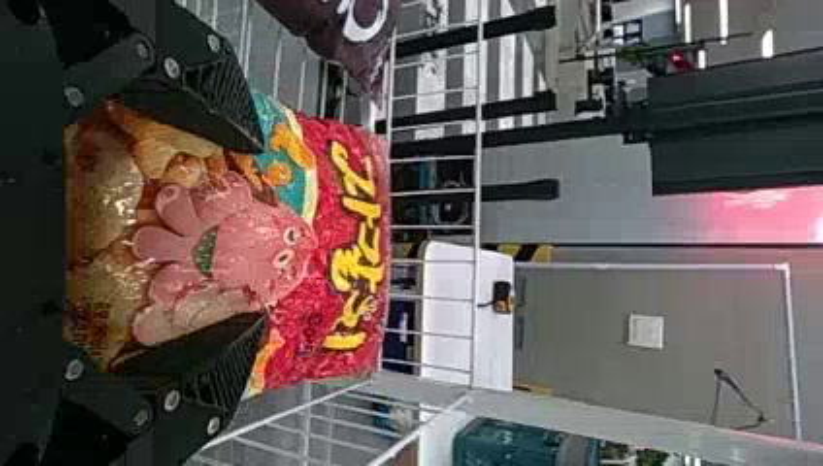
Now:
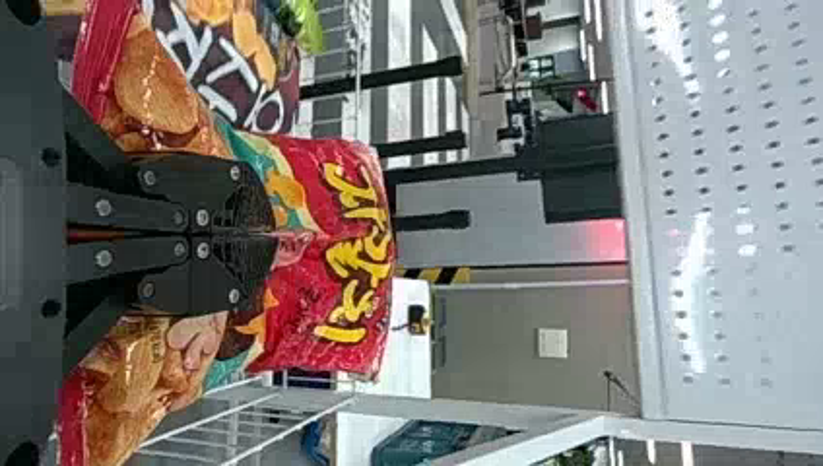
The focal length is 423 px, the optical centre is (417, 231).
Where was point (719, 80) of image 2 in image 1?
out of view
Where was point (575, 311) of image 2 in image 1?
[674, 297]
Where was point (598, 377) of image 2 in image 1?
[706, 375]
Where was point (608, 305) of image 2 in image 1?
[716, 293]
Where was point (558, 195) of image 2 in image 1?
[668, 161]
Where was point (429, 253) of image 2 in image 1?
[508, 228]
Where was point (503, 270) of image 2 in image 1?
[591, 249]
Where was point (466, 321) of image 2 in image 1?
[547, 302]
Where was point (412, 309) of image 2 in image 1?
[497, 286]
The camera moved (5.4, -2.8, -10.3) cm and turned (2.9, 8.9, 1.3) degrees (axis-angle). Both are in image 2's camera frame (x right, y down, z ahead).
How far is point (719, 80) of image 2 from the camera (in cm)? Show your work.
In image 1: out of view, so can't triangulate
Depth ≈ 33.8 cm
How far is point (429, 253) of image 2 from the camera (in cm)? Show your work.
In image 1: (508, 228)
Lens distortion: small
Without the rotation = (508, 228) rotated by (-2.9, -8.9, -1.3) degrees = (441, 248)
Disparity in x = 441 − 429 = 12 px
Pixels from centre = 441 − 417 = 24 px
Depth = (focal length × move right − pixels from centre × move ahead) / disparity = (423 × 5.4 − 24 × (-10.3)) / 12 = (2284.2 − (-247.2)) / 12 = 2531.4 / 12 = 211.0 cm
